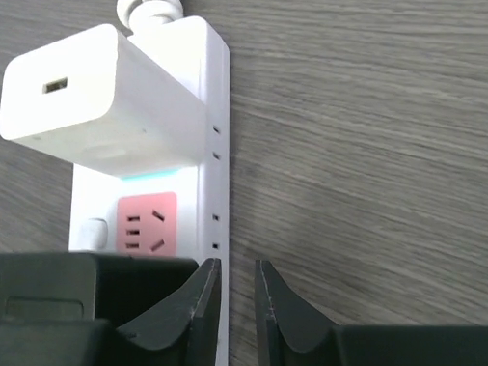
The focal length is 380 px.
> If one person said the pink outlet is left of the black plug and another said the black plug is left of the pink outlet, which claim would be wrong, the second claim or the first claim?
The first claim.
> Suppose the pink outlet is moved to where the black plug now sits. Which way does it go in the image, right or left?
Left.
